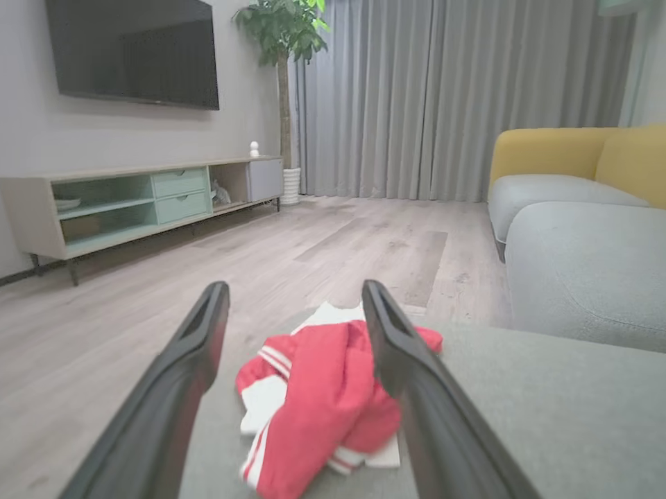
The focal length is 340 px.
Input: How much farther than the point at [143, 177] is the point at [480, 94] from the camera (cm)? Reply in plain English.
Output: The point at [480, 94] is 150 centimetres farther back.
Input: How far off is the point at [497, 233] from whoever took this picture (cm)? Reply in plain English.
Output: Looks like 184 centimetres.
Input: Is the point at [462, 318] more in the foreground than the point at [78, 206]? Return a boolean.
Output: True
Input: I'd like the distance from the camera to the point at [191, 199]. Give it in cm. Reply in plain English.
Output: I'd say 206 centimetres.
